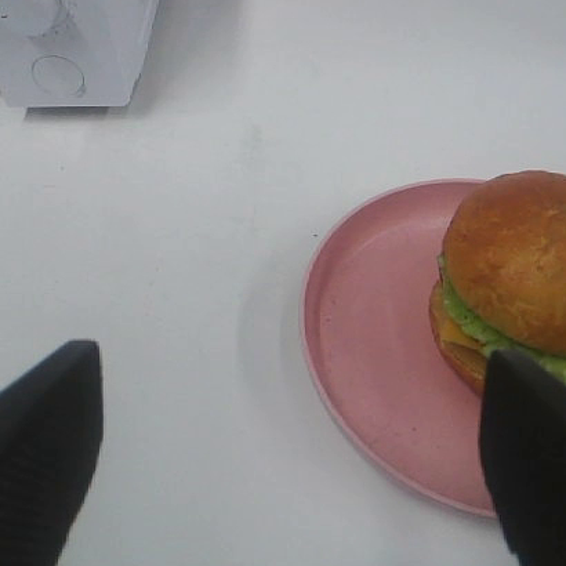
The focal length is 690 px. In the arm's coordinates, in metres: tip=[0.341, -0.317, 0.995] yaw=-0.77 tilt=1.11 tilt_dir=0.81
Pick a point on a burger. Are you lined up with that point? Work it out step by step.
Burger: at (550, 269)
Where the gripper would land if lowered vertically: below the picture
Error right in the picture ≈ 0.117 m
Error up in the picture ≈ 0.139 m
Picture right, in the arm's axes = (cos(yaw), sin(yaw)) = (cos(-0.77), sin(-0.77)) = (0.718, -0.696)
Picture up, in the arm's axes = (-sin(yaw), cos(yaw)) = (0.696, 0.718)
Move = error right × picture right + error up × picture up = 0.117 × (0.718, -0.696) + 0.139 × (0.696, 0.718) = (0.181, 0.018) m
Target = tip + move = (0.341, -0.317) + (0.181, 0.018) = (0.522, -0.299) m
Length of the move = √(0.181² + 0.018²) = 0.182 m
Lined up (within 0.02 m)? 0.182 ≥ 0.02, so no
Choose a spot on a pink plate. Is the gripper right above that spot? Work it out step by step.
Pink plate: at (380, 337)
Where the gripper would land if lowered vertically: below the picture
Error right in the picture ≈ 0.049 m
Error up in the picture ≈ 0.158 m
Picture right, in the arm's axes = (cos(yaw), sin(yaw)) = (cos(-0.77), sin(-0.77)) = (0.718, -0.696)
Picture up, in the arm's axes = (-sin(yaw), cos(yaw)) = (0.696, 0.718)
Move = error right × picture right + error up × picture up = 0.049 × (0.718, -0.696) + 0.158 × (0.696, 0.718) = (0.145, 0.079) m
Target = tip + move = (0.341, -0.317) + (0.145, 0.079) = (0.486, -0.238) m
Length of the move = √(0.145² + 0.079²) = 0.165 m
Lined up (within 0.02 m)? 0.165 ≥ 0.02, so no
